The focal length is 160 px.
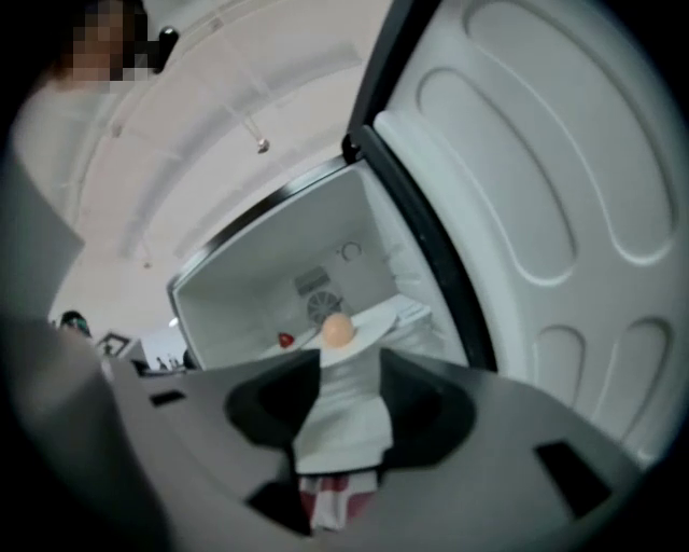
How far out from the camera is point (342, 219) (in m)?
0.279

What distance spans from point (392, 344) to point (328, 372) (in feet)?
0.593

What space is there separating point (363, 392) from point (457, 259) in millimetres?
407

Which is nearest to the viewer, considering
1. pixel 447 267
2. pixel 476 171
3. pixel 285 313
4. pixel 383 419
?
pixel 476 171

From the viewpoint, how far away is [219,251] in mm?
189

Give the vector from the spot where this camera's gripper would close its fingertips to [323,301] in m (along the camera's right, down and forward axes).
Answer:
(-0.051, 0.015, 0.269)

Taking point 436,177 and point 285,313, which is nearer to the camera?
point 436,177

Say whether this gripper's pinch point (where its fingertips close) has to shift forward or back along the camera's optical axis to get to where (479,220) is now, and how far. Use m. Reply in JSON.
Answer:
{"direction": "back", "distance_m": 0.023}

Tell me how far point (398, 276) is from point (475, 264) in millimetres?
185

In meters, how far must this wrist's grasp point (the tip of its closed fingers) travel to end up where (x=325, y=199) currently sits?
0.179

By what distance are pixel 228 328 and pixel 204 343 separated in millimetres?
67

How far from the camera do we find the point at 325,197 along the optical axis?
0.200m

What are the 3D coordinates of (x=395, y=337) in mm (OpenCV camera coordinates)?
(114, 156, 365)

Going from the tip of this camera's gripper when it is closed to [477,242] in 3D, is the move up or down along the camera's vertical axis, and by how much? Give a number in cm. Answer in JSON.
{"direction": "up", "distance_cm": 7.2}

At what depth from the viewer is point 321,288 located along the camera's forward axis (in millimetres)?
383

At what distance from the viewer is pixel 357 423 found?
0.266m

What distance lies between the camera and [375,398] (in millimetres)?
321

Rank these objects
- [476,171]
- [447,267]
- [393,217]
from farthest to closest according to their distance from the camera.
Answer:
[393,217] > [447,267] > [476,171]

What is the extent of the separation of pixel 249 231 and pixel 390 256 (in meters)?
0.208

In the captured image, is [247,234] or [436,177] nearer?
[436,177]

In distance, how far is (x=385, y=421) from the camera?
24.5 cm

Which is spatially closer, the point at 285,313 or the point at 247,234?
the point at 247,234

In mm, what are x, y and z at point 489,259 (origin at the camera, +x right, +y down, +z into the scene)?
(89, -8, 83)

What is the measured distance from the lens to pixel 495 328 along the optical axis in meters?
0.084

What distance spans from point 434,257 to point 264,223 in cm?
19.4

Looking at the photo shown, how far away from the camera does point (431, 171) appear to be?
0.090 meters

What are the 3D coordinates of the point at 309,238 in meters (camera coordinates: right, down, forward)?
(-0.071, -0.063, 0.294)
